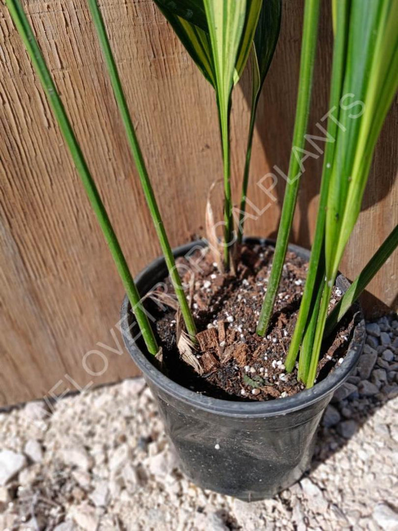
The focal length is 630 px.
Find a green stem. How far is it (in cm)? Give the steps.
Pixel: (226, 176)
Endpoints: (217, 94), (228, 269)
Size in pixels = √((228 - 217)² + (269 - 94)²) = 175 px
Physical size ≈ 12.7 cm
Depth = focal length × physical size / size in pixels = 630 × 12.7 / 175 = 45.7 cm
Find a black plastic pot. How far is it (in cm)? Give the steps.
Pixel: (232, 425)
Endpoints: (122, 312), (302, 472)
Size in pixels = √((302 - 122)² + (472 - 312)²) = 241 px
Physical size ≈ 17.5 cm
Depth = focal length × physical size / size in pixels = 630 × 17.5 / 241 = 45.7 cm
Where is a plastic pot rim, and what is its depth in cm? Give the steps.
Pixel: (237, 405)
Endpoints: (120, 324), (343, 381)
Size in pixels = √((343 - 120)² + (381 - 324)²) = 230 px
Physical size ≈ 15.4 cm
Depth = focal length × physical size / size in pixels = 630 × 15.4 / 230 = 42.2 cm
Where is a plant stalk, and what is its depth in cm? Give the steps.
Pixel: (246, 171)
Endpoints: (239, 242), (256, 97)
Size in pixels = √((256 - 239)² + (242 - 97)²) = 146 px
Physical size ≈ 11.3 cm
Depth = focal length × physical size / size in pixels = 630 × 11.3 / 146 = 48.8 cm
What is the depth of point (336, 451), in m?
0.543
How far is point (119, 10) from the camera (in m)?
0.451
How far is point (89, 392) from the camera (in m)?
0.630
